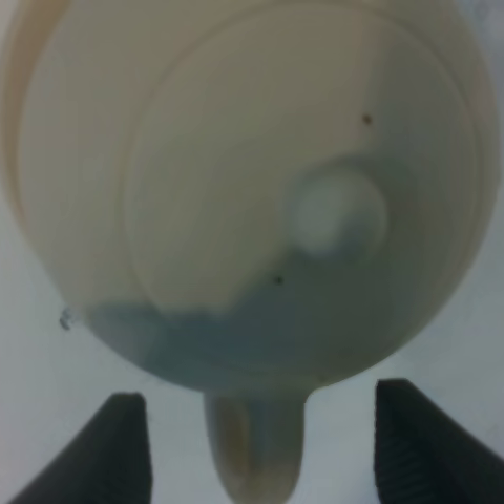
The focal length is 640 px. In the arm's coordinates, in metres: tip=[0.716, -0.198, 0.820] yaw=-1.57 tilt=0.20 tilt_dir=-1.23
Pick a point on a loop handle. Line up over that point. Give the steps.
Loop handle: at (254, 462)
Spot straight below the gripper: (206, 325)
Offset right in the picture ≈ 0.015 m
Offset up in the picture ≈ -0.046 m
Picture right, in the arm's axes = (cos(yaw), sin(yaw)) = (cos(-1.57), sin(-1.57)) = (0.001, -1.000)
Picture up, in the arm's axes = (-sin(yaw), cos(yaw)) = (1.000, 0.001)
Move = offset right * picture right + offset up * picture up = 0.015 * (0.001, -1.000) + (-0.046) * (1.000, 0.001) = (-0.046, -0.015) m
New position = tip + move = (0.716, -0.198) + (-0.046, -0.015) = (0.670, -0.213) m
Length of the move = sqrt((-0.046)^2 + (-0.015)^2) = 0.048 m
Lined up already (within 0.02 m)? 0.048 >= 0.02, so no
